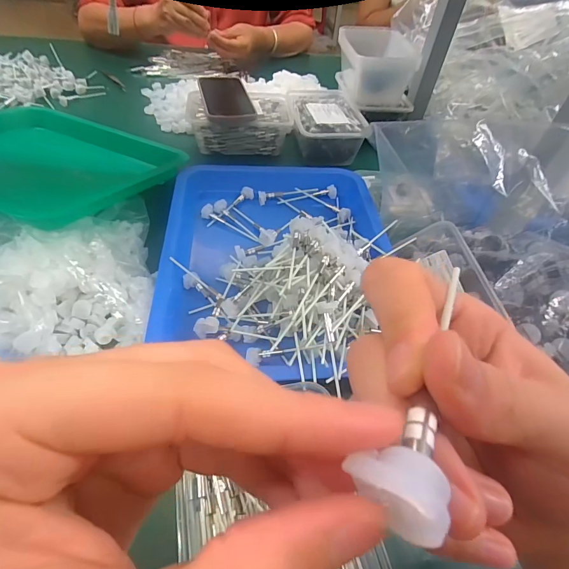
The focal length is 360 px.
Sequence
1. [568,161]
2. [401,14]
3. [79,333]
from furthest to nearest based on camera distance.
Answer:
[401,14], [568,161], [79,333]

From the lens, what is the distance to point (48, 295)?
1.120 ft

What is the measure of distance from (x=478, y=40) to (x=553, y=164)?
387mm

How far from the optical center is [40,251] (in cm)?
35.6

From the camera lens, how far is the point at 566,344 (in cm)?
32.7

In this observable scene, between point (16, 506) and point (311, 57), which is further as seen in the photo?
point (311, 57)

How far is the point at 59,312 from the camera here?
34.7 centimetres

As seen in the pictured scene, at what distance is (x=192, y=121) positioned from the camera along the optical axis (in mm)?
555

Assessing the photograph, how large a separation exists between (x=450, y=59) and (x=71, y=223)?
0.672 metres

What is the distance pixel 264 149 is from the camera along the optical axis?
23.50 inches

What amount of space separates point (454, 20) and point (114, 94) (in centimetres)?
62.1

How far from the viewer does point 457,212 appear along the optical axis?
51.3 cm

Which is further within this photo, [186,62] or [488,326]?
[186,62]

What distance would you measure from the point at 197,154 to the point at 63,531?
23.87 inches

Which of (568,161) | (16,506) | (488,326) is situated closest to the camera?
(16,506)

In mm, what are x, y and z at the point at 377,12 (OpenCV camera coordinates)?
(274, -800, 1046)

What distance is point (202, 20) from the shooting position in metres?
0.715

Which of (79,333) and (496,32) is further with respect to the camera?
(496,32)

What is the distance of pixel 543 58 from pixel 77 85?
82.3 centimetres

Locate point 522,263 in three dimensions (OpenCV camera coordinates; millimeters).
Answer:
(223, -19, 335)

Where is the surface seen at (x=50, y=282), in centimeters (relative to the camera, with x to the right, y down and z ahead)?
(-22.3, -0.2, 34.0)

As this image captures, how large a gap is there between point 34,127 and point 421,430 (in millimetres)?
720

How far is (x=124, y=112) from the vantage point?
0.667 m
